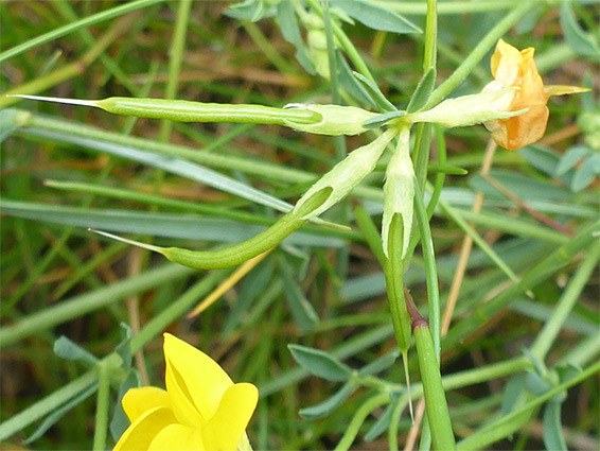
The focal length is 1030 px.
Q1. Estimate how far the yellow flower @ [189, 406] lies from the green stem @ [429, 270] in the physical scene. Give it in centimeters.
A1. Roughly 2.1 cm.

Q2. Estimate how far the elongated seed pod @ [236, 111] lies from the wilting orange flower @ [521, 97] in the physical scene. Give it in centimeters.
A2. Roughly 2.2 cm.

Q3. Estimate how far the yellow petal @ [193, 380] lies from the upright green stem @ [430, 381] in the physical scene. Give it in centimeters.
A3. Roughly 1.8 cm.

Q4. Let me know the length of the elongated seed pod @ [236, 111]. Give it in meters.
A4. Around 0.025 m long.

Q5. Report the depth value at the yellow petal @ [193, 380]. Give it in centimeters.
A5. The depth is 7.8 cm.

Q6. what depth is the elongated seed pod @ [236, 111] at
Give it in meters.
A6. Maybe 0.072 m.

